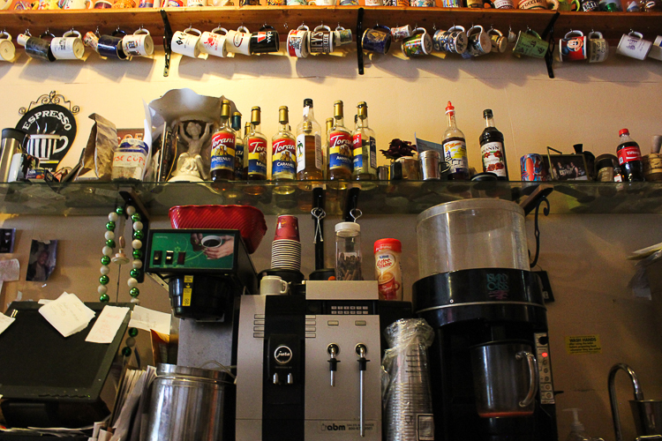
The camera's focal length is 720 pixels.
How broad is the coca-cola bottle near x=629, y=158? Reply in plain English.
I'd estimate 8 centimeters.

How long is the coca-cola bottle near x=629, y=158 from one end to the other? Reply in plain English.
That's around 19 centimeters.

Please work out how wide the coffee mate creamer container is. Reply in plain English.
About 8 centimeters across.

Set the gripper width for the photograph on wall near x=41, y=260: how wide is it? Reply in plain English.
Just about 10 centimeters.

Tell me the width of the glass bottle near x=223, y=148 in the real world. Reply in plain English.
roughly 8 centimeters

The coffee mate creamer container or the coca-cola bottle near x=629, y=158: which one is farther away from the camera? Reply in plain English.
The coca-cola bottle.

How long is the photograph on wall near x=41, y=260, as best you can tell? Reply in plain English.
around 15 centimeters

